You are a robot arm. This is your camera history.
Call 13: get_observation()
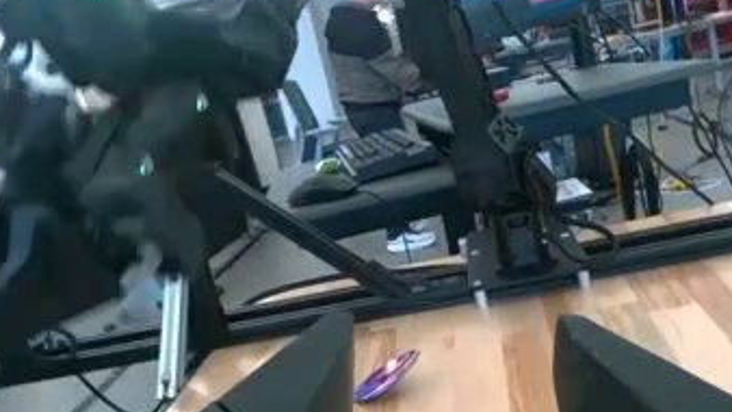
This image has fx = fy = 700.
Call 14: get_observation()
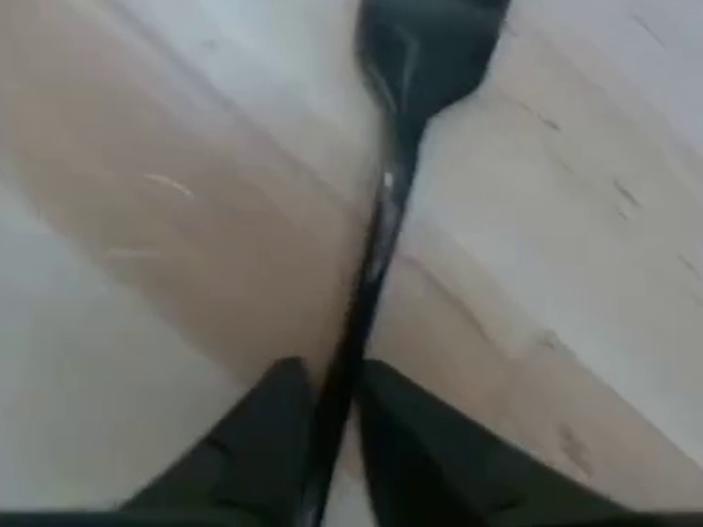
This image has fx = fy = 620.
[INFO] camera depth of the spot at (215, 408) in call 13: 2.9 inches
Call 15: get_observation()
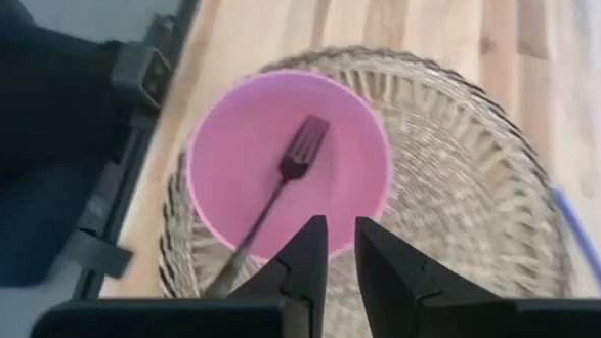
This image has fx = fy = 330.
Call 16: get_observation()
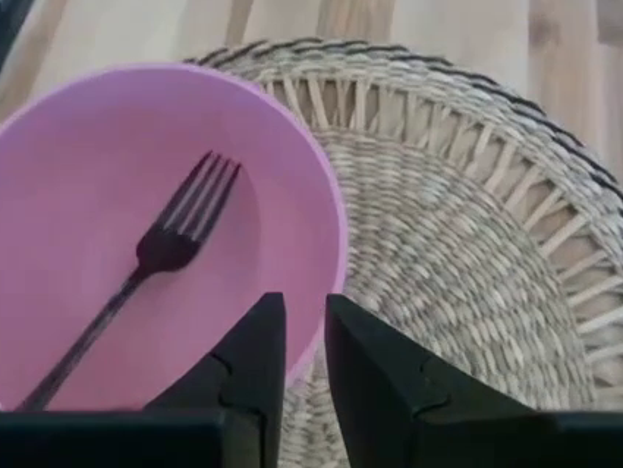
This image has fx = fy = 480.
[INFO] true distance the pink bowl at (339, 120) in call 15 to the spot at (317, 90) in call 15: 1.3 inches
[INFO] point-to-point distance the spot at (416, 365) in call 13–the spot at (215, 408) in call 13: 22.7 inches
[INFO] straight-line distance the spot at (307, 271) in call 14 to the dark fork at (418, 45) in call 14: 1.3 inches
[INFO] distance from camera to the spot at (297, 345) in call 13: 3.6 inches
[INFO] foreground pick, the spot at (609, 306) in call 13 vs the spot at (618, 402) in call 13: the spot at (618, 402) in call 13
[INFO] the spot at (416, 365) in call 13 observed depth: 24.9 inches
